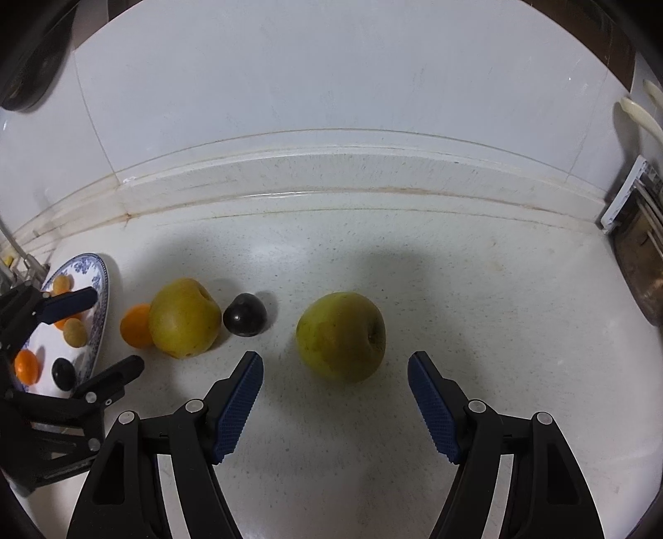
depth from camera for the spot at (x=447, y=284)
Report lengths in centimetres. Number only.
18.5
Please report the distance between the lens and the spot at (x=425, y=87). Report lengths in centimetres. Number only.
16.2
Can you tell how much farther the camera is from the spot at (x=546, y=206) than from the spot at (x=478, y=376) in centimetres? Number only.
9.9
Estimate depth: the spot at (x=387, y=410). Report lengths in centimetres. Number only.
13.6
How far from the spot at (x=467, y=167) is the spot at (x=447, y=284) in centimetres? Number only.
13.3
